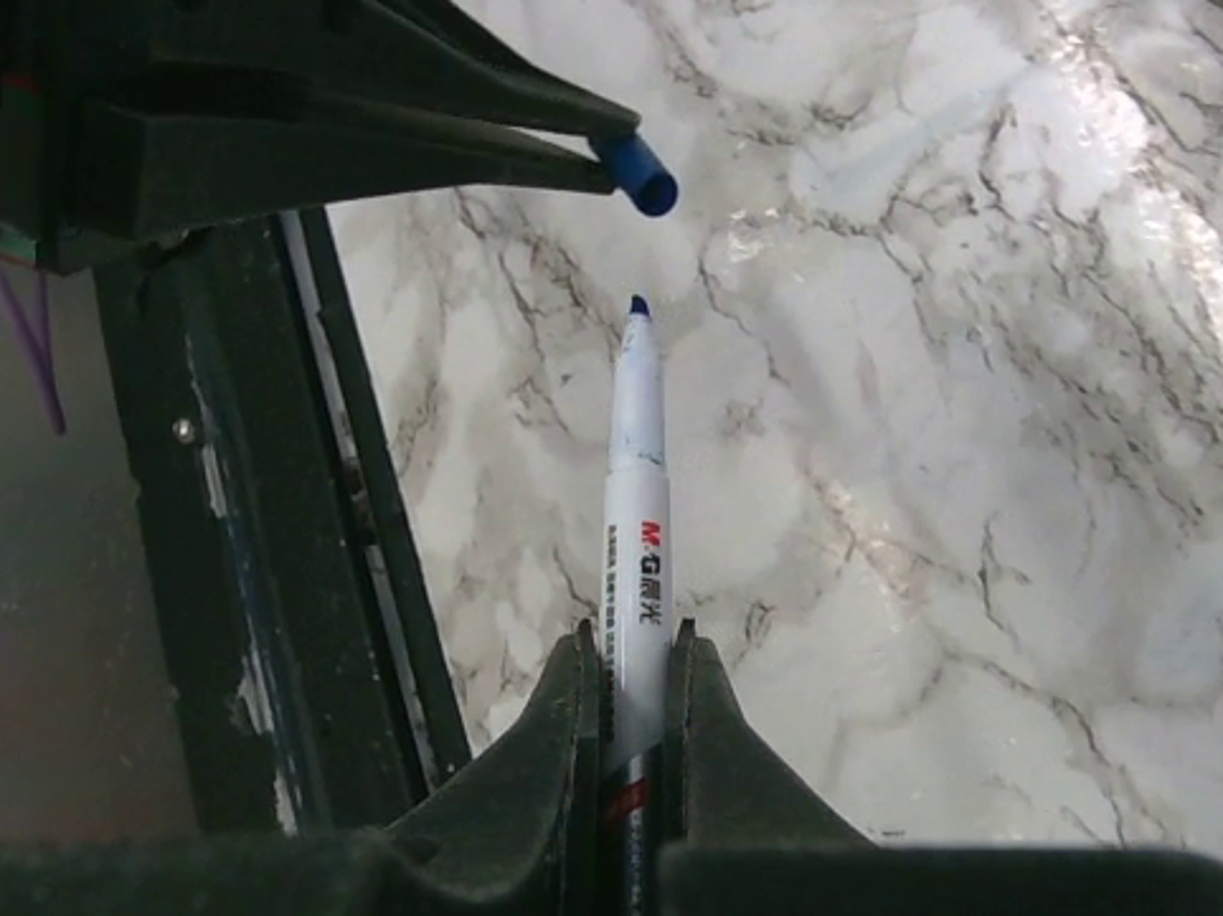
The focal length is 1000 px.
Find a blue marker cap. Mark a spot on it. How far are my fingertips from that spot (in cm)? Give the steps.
Where the fingertips would meet: at (648, 662), depth ≈ 14.9 cm
Blue marker cap: at (627, 158), depth ≈ 23.0 cm
Forward = object depth − fingertip depth = 23.0 − 14.9 = 8.1 cm
Right of the fingertips ≈ -0.8 cm
Down from the fingertips ≈ -10.6 cm
Total distance = √(forward² + right² + down²) = √(8.1² + (-0.8)² + (-10.6)²) = 13.4 cm
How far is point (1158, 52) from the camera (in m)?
0.251
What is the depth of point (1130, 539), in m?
0.247
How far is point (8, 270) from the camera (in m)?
0.547
